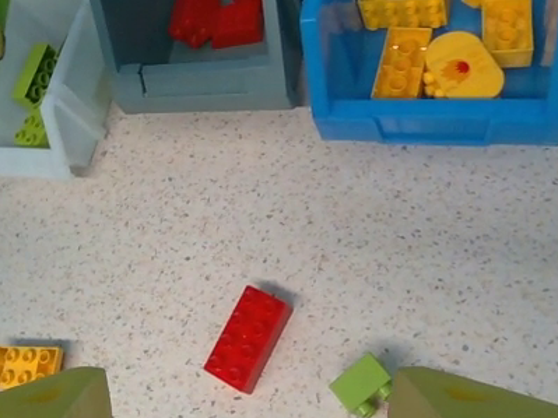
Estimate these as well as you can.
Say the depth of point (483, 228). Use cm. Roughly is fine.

Approx. 37 cm

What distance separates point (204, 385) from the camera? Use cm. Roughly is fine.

Approx. 38 cm

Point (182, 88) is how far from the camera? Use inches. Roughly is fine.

Approx. 17 in

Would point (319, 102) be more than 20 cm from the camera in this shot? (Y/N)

Y

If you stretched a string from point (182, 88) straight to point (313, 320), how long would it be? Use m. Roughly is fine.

Approx. 0.20 m

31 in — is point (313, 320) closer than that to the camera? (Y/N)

Y

